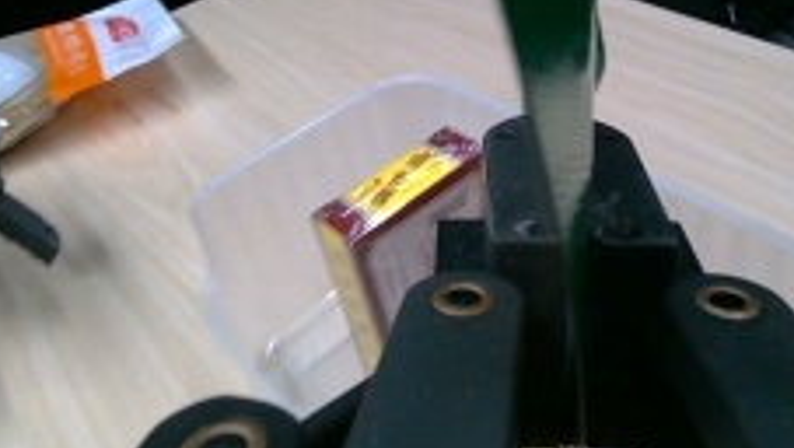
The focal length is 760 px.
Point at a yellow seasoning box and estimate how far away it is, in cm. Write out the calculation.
Pixel: (376, 225)
Edge pixels: (341, 294), (454, 130)
Span in pixels = √((454 − 341)² + (294 − 130)²) = 199 px
Physical span ≈ 6.7 cm
Depth = focal length × physical span ÷ span in pixels = 760 × 6.7 ÷ 199 = 25.6 cm
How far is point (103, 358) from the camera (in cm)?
37.0
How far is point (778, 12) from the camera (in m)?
1.742
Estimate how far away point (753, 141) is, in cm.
44.4
